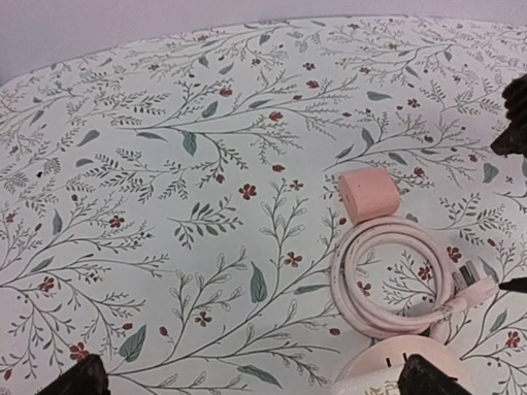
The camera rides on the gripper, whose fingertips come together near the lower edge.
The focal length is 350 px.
(1) What forward distance along the approach axis separates the fingertips from the pink cube socket? No need to be exact.
Solution: 201 millimetres
(2) My fingers vs the pink cube socket: how far apart, left to right? No need to be exact.
Solution: Right 98 millimetres
